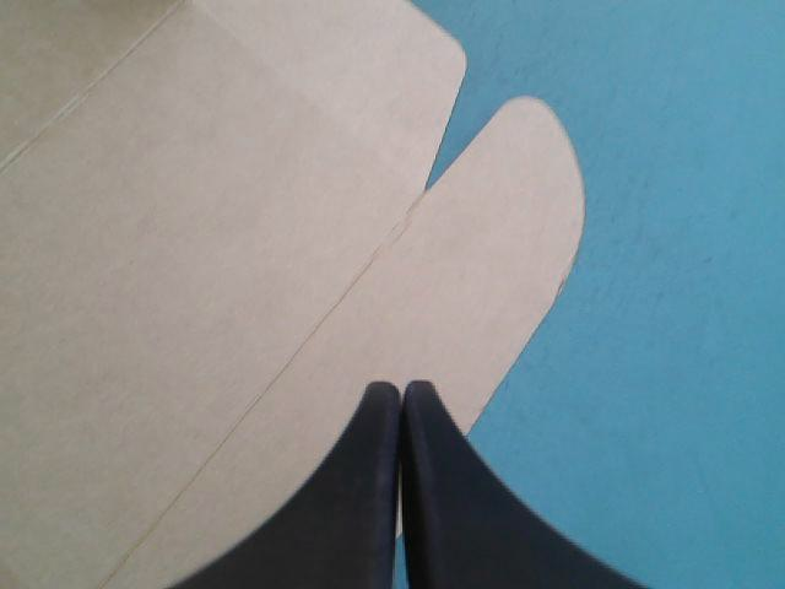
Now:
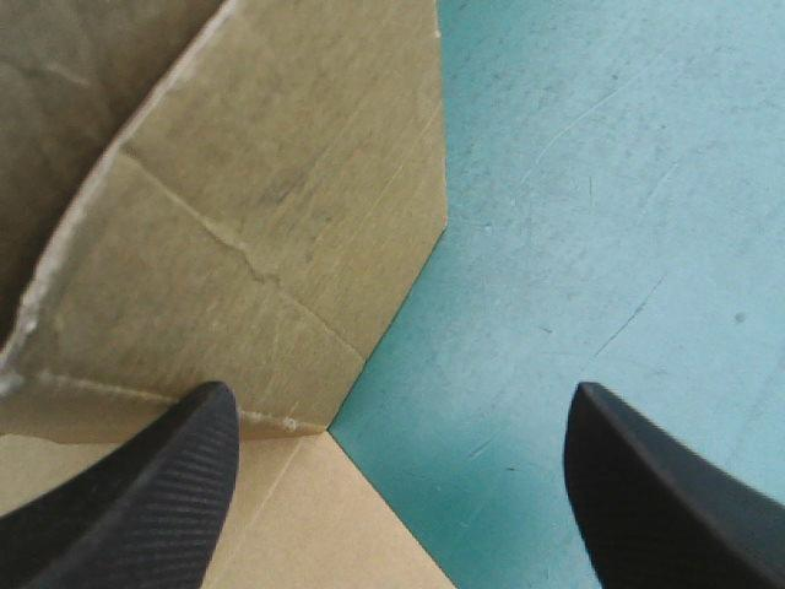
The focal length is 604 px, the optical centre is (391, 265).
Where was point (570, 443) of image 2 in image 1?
on the gripper
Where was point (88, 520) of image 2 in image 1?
on the gripper
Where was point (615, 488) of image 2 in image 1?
on the gripper
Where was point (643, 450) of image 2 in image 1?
on the gripper
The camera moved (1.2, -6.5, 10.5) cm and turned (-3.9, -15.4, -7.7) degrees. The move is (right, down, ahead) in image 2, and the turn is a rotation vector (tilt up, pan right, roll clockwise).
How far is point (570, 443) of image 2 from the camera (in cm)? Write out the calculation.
In image 1: it moves with the camera, so can't triangulate
Depth ~ 11.7 cm
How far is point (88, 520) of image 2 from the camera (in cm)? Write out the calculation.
In image 1: it moves with the camera, so can't triangulate
Depth ~ 7.3 cm
